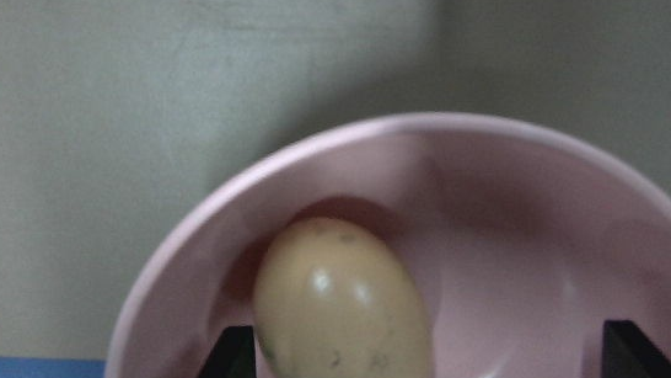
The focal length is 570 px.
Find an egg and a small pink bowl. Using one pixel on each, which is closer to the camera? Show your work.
Egg: at (338, 334), depth ≈ 13.5 cm
Small pink bowl: at (536, 241), depth ≈ 15.7 cm
Compare the depths: 13.5 < 15.7
Closer to the camera: egg
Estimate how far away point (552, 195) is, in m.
0.137
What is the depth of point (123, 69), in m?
0.154
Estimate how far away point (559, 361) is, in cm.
16.0
